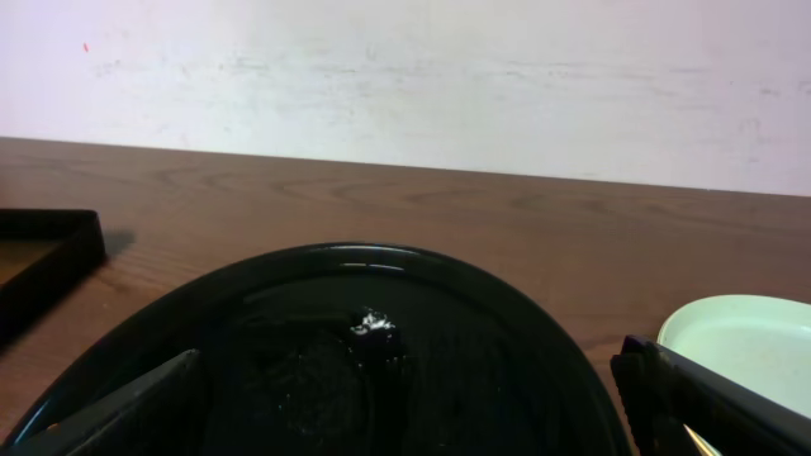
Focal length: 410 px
In order to align with the small black rectangular tray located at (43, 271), should the arm translate left or right?
=> Left.
Determine the axial distance between the fingertips and the small black rectangular tray. [meters]
=> 0.238 m.
